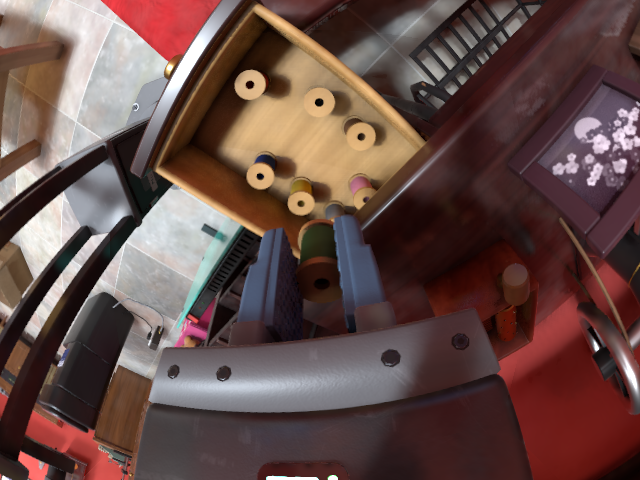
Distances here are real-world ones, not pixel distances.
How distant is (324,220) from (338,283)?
41 mm

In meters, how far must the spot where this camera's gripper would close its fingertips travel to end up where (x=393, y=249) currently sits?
0.094

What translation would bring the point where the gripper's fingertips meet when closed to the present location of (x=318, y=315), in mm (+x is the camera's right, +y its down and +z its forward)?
(0, 66, 117)

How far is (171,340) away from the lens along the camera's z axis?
1.426 m

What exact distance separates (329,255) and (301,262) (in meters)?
0.015

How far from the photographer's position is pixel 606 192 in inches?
3.68

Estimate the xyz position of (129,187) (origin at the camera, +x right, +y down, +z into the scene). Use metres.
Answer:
(-0.338, -0.093, 0.385)

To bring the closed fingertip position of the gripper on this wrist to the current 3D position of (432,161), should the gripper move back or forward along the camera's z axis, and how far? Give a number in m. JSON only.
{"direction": "forward", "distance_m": 0.031}

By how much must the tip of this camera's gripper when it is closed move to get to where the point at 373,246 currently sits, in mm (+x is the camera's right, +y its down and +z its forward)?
(42, -1, 70)

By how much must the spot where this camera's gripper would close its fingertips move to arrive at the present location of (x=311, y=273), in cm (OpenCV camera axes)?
(-0.3, 1.0, -0.7)

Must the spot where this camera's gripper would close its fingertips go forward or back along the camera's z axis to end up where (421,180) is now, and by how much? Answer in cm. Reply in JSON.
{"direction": "forward", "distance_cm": 3.9}

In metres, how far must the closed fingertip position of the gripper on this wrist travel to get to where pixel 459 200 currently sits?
0.122

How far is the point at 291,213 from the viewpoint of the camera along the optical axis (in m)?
0.310

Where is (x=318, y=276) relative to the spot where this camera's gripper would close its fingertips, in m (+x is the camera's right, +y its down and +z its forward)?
(0.001, 0.011, -0.006)

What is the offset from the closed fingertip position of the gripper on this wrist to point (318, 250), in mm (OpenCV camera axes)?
(1, -1, 0)

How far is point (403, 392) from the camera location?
50 millimetres

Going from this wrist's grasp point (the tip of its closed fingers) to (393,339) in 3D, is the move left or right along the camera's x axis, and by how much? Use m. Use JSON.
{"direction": "right", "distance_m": 0.020}

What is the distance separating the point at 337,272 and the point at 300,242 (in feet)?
0.136

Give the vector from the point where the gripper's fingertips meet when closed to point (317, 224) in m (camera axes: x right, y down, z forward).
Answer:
(0.000, -0.015, 0.020)

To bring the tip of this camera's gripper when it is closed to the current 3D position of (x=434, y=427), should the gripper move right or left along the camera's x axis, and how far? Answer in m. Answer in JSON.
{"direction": "right", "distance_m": 0.025}
